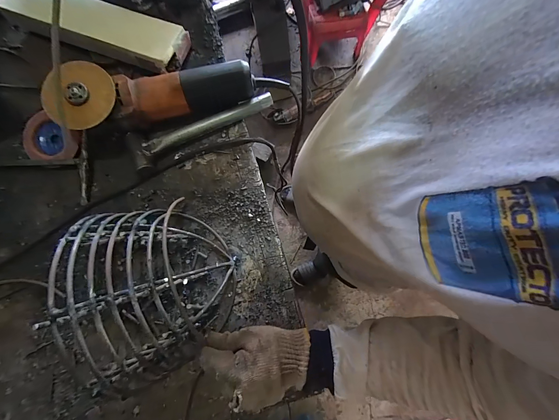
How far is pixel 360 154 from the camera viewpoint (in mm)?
264

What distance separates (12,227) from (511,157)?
61.3cm

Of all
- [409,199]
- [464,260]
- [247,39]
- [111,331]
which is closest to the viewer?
[464,260]

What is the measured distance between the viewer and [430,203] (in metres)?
0.203

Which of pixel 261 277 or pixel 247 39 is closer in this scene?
pixel 261 277

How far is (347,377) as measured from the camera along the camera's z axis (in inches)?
11.39

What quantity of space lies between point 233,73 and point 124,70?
223 mm

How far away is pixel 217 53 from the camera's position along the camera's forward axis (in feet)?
1.513

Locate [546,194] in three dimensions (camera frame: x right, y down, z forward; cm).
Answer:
(13.9, -0.8, 13.4)

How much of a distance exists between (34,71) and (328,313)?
1272 millimetres

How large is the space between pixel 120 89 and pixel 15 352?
40.6cm

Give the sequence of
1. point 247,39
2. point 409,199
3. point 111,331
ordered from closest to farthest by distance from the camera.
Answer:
1. point 409,199
2. point 111,331
3. point 247,39

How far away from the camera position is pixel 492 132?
16.1cm

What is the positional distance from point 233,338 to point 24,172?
1.405 ft

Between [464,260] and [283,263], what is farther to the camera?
[283,263]

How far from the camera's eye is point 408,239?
227mm

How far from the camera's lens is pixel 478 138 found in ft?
0.556

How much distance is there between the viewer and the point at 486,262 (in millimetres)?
165

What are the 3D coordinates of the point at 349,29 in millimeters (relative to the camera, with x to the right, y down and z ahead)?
(348, -896, 1282)

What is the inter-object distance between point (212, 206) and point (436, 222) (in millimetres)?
316

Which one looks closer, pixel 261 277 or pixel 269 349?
pixel 269 349

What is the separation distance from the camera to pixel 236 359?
29.3cm

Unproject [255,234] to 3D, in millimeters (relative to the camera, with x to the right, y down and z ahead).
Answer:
(-38, 38, 400)
